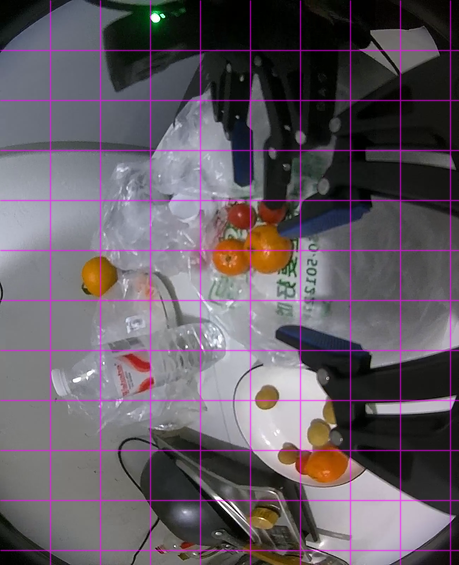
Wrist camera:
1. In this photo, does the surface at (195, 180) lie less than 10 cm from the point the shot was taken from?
No
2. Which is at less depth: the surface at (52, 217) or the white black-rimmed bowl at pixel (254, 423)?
The white black-rimmed bowl at pixel (254, 423)
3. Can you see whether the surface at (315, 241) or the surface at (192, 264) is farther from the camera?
The surface at (192, 264)
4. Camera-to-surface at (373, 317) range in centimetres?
14.3 cm
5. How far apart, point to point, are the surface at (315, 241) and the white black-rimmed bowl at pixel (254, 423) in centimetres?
22.8 cm
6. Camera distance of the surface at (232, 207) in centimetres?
22.2 cm
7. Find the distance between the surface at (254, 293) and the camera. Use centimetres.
23.4 cm
